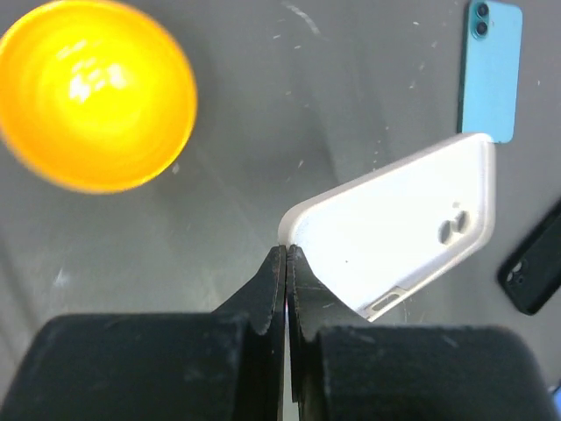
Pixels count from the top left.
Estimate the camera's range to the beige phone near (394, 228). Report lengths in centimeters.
19.8
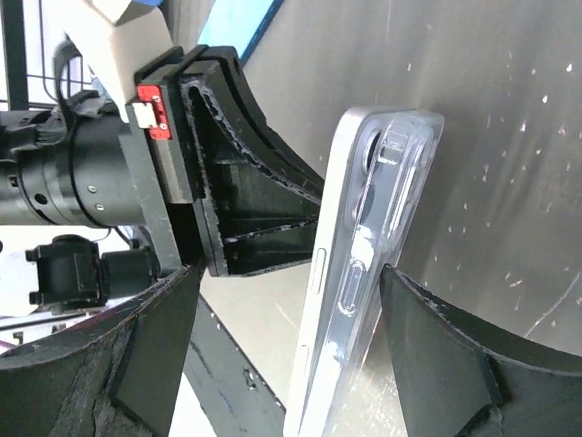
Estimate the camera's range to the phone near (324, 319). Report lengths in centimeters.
14.5
